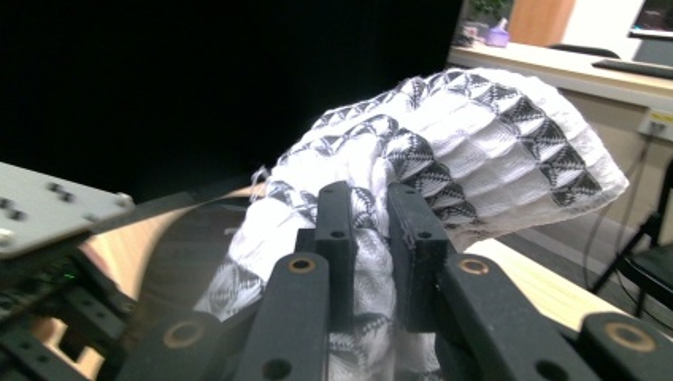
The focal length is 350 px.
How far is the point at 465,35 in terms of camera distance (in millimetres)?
1765

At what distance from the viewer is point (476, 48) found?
1.621 metres

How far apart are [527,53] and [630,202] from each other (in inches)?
31.94

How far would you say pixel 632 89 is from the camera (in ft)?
3.792

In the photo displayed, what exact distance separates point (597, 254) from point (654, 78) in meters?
0.665

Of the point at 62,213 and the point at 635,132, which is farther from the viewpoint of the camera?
the point at 635,132

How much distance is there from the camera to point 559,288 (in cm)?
43.7

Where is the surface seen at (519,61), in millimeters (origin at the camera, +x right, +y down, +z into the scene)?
(755, -530, 1407)

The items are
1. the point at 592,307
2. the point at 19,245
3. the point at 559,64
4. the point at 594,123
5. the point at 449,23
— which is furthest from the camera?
the point at 559,64

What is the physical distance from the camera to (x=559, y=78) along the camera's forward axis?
1303 millimetres

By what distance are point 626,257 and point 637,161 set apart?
50.7 centimetres

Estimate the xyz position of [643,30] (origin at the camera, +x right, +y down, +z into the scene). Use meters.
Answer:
(1.144, -0.592, 1.277)

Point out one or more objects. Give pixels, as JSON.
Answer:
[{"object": "cloth", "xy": [484, 135]}, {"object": "dark plate", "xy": [178, 251]}]

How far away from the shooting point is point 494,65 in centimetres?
148.5

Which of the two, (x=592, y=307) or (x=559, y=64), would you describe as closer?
(x=592, y=307)

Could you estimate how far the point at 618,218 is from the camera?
1.253 m

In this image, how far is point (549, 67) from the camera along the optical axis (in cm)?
133.5

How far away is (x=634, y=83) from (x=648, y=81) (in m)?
0.070
